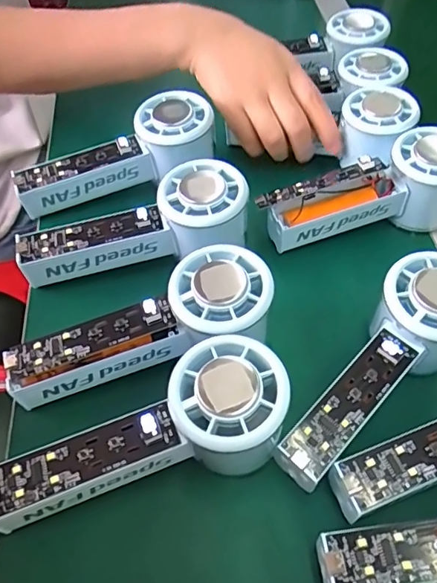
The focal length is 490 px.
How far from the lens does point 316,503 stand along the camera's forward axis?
0.855 ft

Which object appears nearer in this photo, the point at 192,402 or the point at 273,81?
the point at 192,402

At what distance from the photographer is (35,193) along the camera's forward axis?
0.351m

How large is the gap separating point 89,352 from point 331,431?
13.3 cm

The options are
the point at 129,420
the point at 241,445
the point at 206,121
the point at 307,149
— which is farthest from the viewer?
the point at 307,149

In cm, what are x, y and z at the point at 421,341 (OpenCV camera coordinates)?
(11.2, 2.8, 26.9)

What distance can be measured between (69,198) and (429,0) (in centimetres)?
116.3

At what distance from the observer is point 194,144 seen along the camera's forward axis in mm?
356

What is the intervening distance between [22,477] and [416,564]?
18.0cm

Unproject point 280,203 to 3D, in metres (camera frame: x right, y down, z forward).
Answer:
(0.045, -0.063, 0.350)

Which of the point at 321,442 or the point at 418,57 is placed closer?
the point at 321,442

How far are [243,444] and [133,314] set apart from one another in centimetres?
9.7

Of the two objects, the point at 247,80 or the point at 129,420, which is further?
the point at 247,80

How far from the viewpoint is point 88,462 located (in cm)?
23.7

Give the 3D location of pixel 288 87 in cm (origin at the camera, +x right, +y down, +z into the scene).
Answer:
(5.5, -15.9, 37.8)

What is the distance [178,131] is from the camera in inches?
13.79

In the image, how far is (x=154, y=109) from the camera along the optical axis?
14.27 inches

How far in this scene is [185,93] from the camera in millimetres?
369

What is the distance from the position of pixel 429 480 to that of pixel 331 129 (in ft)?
0.884

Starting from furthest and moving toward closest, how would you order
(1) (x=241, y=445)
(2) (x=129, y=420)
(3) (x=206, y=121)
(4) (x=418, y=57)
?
(4) (x=418, y=57), (3) (x=206, y=121), (2) (x=129, y=420), (1) (x=241, y=445)

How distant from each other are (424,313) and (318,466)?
3.96 inches

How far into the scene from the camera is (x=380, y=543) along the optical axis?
0.718ft

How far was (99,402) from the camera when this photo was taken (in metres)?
0.296
